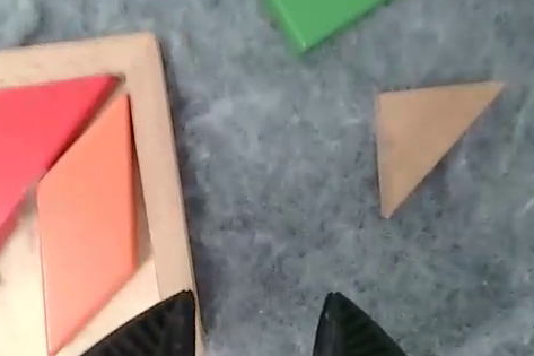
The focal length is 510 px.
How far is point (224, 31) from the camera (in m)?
0.147
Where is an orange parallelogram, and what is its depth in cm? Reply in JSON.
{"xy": [90, 222], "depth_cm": 14.2}
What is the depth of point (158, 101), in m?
0.141
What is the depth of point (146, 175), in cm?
14.3
